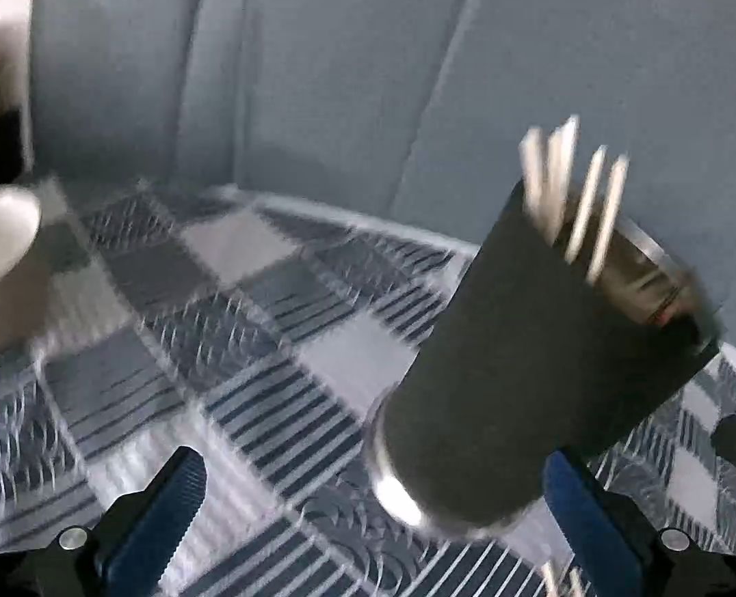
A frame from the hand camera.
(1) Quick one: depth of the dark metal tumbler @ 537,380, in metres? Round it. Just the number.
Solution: 0.14
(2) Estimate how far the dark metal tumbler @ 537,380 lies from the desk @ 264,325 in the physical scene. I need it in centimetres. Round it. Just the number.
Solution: 19
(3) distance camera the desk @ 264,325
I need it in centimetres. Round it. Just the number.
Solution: 28
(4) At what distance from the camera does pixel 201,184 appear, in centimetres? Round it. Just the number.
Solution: 37
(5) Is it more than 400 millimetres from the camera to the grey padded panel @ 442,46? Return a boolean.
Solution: false
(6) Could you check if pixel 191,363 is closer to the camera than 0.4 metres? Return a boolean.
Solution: true
